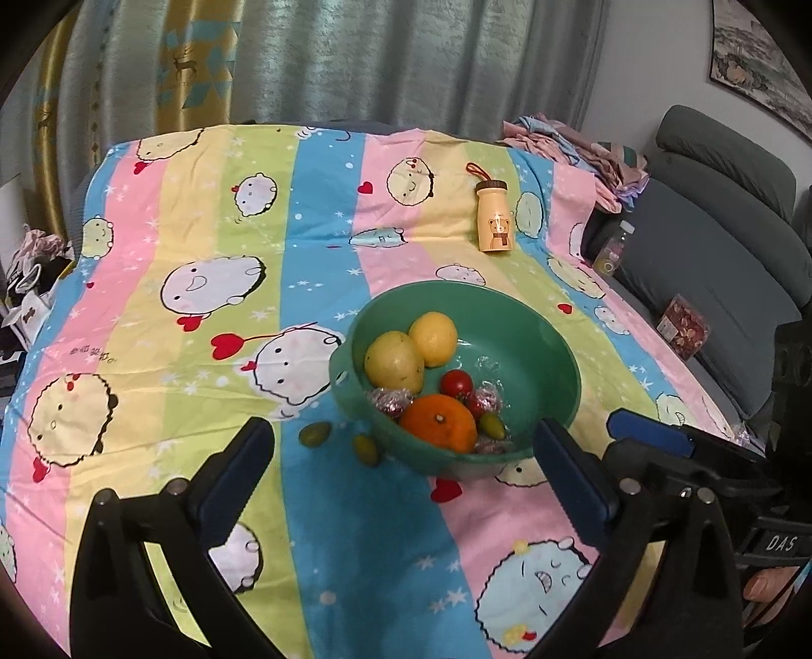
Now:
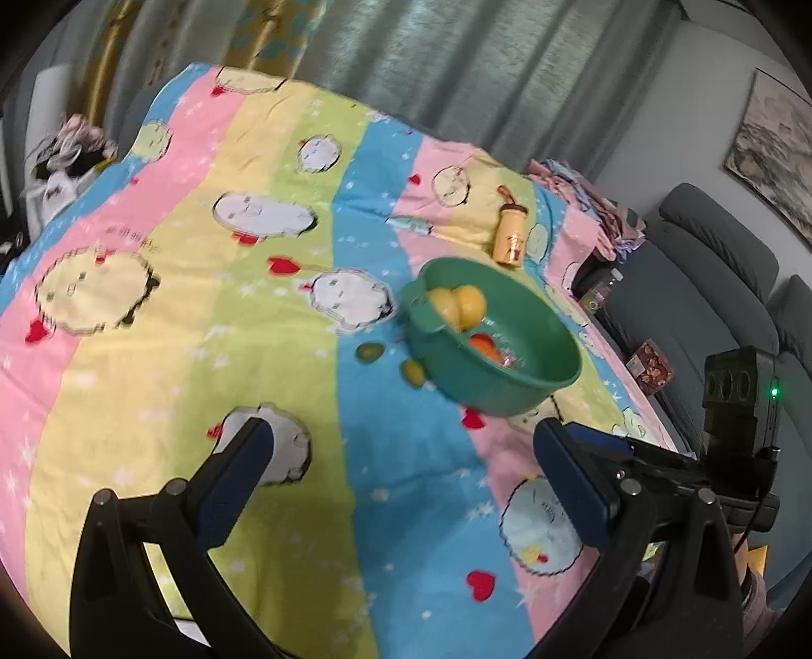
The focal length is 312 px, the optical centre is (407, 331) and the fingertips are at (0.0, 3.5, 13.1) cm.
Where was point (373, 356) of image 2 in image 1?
[319, 439]
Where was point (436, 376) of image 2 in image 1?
[392, 450]
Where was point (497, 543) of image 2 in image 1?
[470, 630]
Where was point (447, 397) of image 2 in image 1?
[411, 468]
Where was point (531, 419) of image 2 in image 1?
[525, 465]
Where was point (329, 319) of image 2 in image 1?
[273, 400]
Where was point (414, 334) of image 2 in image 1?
[362, 402]
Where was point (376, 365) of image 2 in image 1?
[325, 448]
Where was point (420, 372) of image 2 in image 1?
[373, 448]
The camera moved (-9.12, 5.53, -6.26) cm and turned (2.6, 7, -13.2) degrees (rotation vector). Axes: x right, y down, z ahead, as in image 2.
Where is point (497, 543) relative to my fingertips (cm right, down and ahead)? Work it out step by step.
In image 1: (470, 630)
Lens distortion: too large to triangulate
Depth: about 19.2 cm
Right of the camera: about 6.9 cm
Down from the camera: about 16.4 cm
Offset = (right, down, depth) - fingertips = (6.9, 16.4, 19.2) - (0.0, 3.5, 13.1) = (6.9, 12.9, 6.1) cm
Would the fingertips close on that exact spot? no
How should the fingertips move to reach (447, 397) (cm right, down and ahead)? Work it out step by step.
In image 1: (411, 468)
Lens distortion: small
Corrected for the turn = (411, 468) rotated by (-2.6, -7, 13.2) degrees = (339, 480)
Disparity in x = 339 - 447 = -108 px
Pixels from centre = 339 - 407 = -68 px
Depth = (focal length * move right - pixels from centre * move ahead) / disparity = (312 * (-9.12) - (-68) * (-6.26)) / (-108) = (-2845.44 - 425.68) / (-108) = -3271.12 / (-108) = 30.3 cm
Right of the camera: about 4.0 cm
Down from the camera: about 6.6 cm
Offset = (right, down, depth) - fingertips = (4.0, 6.6, 30.3) - (0.0, 3.5, 13.1) = (4.0, 3.1, 17.2) cm
Would the fingertips close on that exact spot? no
